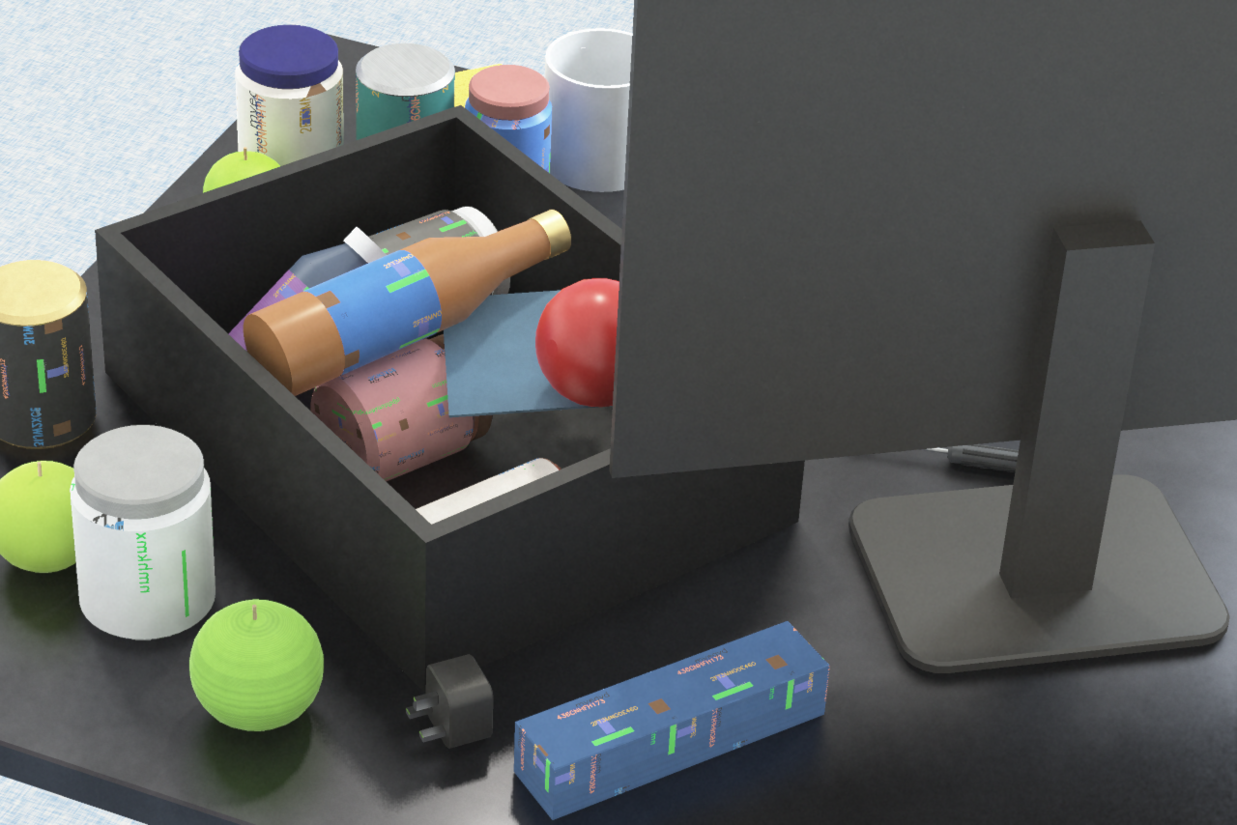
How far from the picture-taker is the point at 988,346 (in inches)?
72.12

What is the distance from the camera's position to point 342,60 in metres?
2.452

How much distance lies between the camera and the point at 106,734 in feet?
5.922

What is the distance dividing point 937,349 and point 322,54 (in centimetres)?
62.6

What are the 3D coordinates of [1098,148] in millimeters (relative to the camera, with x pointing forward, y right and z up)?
(1758, 282, 155)

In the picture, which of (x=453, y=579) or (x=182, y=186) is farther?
(x=182, y=186)

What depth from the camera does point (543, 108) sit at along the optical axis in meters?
2.239

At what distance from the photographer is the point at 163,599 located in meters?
1.851

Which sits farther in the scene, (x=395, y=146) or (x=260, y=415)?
(x=395, y=146)

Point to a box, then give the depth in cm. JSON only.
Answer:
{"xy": [670, 719], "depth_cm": 177.6}

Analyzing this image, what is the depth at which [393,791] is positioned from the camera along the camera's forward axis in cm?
177.7

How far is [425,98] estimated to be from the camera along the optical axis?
2213 millimetres

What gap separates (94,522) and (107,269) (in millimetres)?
268

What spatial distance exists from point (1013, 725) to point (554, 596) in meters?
0.296

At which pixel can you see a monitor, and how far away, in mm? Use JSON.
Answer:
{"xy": [943, 288], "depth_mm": 1798}

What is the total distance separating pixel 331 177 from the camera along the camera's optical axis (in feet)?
6.940

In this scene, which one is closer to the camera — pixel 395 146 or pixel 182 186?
pixel 395 146

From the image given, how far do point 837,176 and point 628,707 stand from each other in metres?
0.339

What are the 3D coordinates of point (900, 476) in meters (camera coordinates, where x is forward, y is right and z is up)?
(2.041, 0.192, -0.044)
